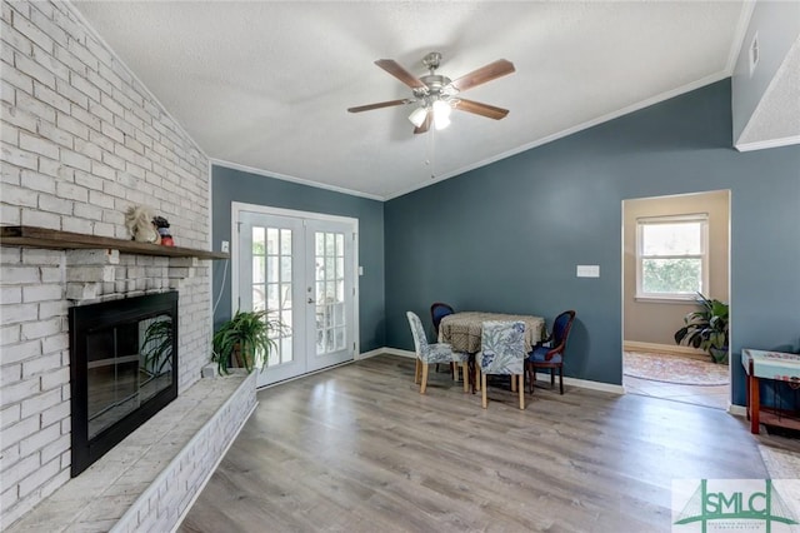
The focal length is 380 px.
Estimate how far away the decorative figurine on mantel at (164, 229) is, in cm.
260.0
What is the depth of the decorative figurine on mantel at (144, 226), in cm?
235.0
